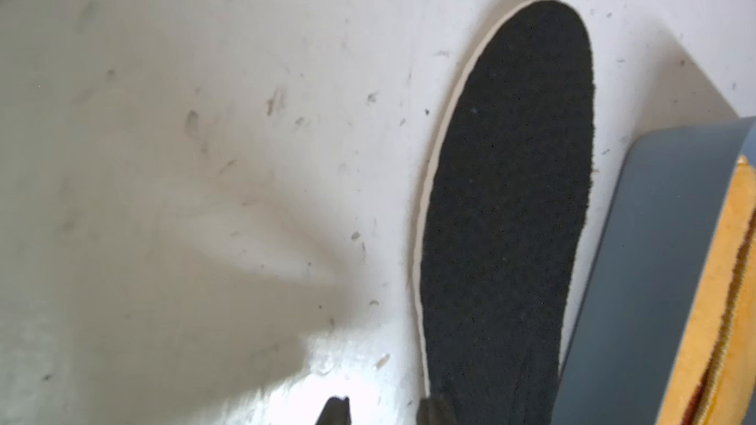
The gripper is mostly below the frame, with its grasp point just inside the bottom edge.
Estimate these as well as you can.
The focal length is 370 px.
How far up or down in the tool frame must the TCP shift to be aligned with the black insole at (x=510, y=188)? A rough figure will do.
3 centimetres up.

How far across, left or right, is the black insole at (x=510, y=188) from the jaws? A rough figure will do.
4 centimetres to the right.

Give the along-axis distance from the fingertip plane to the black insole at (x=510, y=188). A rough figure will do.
6 centimetres.

